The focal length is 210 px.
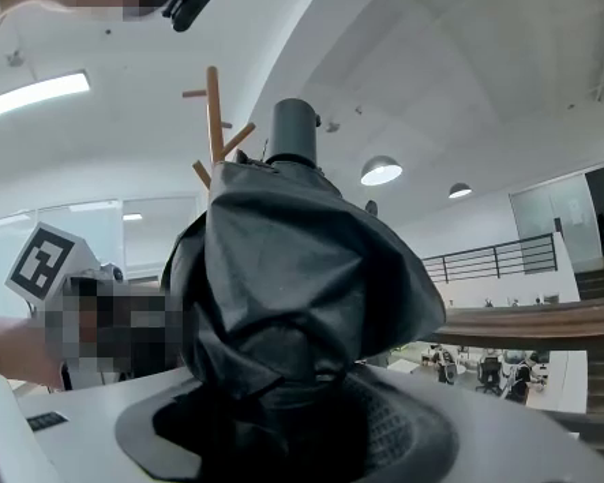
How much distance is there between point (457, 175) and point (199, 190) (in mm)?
5337

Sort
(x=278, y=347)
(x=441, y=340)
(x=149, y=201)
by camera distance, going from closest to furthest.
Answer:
(x=278, y=347), (x=441, y=340), (x=149, y=201)

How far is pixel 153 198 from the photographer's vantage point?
2.154 m

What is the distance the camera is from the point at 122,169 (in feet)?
6.536

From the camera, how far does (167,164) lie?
7.643 feet

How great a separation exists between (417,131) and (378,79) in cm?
150.4

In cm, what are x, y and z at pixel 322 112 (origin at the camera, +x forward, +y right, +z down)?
(263.3, 30.0, -177.8)

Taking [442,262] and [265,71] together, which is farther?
[442,262]

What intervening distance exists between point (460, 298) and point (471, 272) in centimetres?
80.6

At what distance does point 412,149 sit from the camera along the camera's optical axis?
12.445ft

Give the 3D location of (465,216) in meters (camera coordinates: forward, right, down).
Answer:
(4.554, 4.152, -0.704)

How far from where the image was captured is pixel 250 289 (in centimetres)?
7.3

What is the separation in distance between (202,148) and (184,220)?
1.085m

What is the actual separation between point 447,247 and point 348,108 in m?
4.566

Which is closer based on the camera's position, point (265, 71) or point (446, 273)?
point (265, 71)

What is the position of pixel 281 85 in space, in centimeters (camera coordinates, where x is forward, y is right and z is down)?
(103.8, -10.2, -89.8)

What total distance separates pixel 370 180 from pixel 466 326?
8.436ft

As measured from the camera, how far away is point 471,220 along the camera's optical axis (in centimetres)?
445.1

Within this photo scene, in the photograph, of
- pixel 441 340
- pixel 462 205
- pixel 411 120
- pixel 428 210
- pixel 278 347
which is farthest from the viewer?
pixel 428 210

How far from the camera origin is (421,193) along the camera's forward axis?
16.354ft

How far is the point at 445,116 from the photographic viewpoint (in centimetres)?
295.7

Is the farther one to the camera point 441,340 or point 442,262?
point 442,262

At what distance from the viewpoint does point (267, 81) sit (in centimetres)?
99.0
